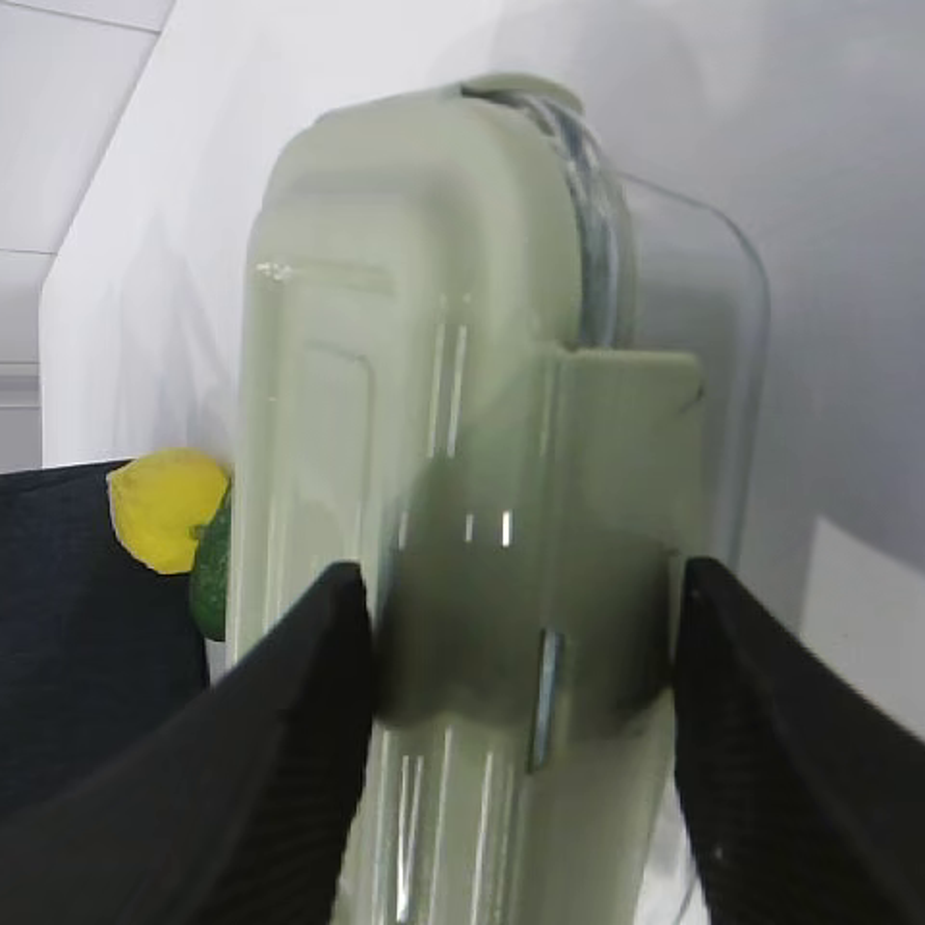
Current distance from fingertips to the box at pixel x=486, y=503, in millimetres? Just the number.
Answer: 27
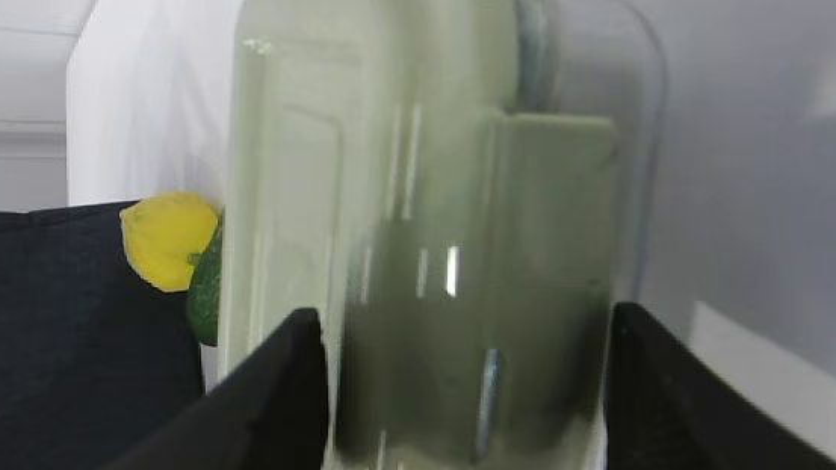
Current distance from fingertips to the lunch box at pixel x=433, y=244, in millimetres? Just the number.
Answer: 27
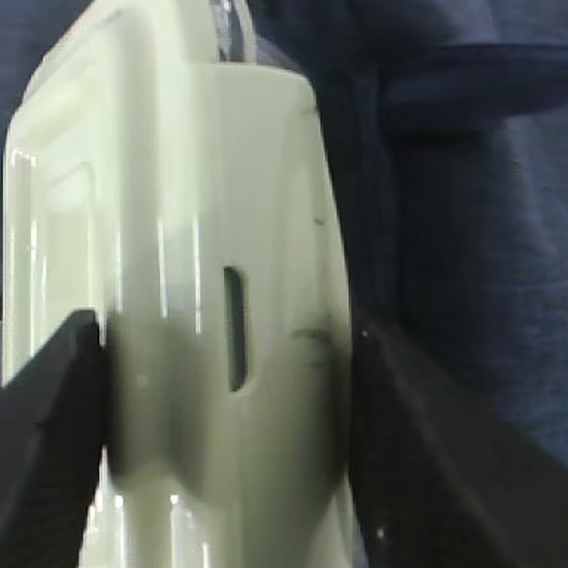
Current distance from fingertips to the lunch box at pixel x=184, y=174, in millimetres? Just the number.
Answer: 36
